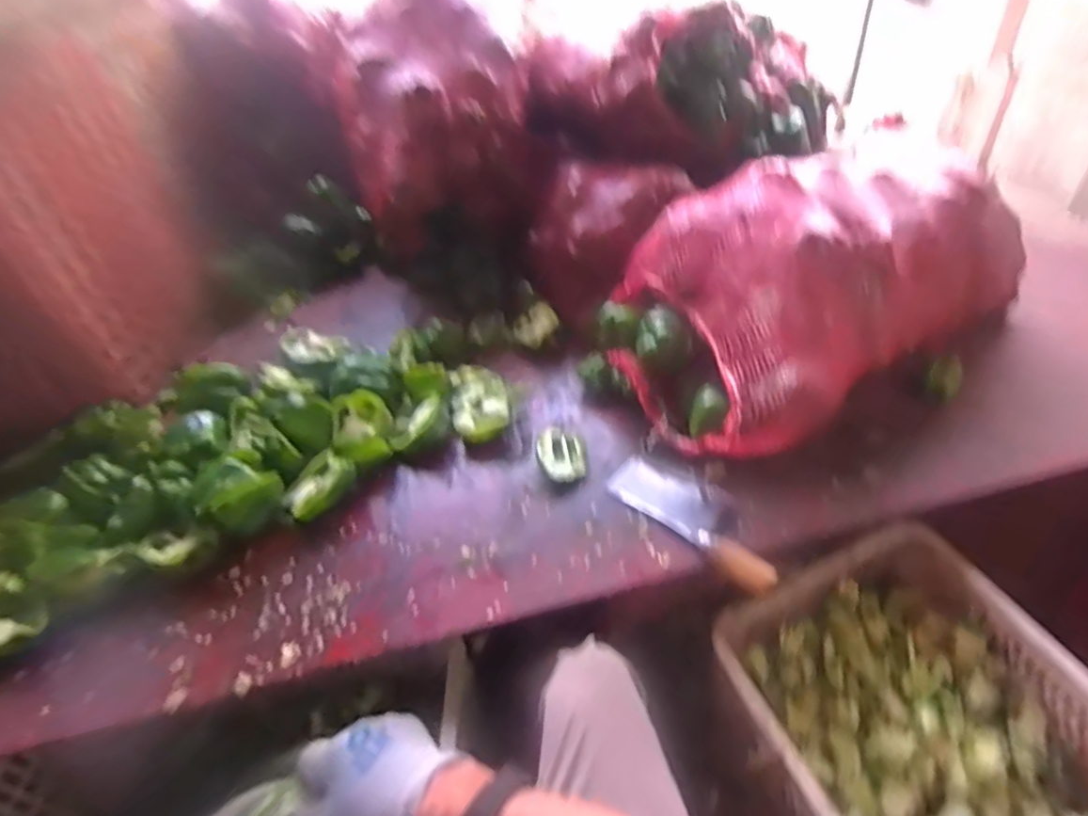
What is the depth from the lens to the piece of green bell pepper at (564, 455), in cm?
84.0
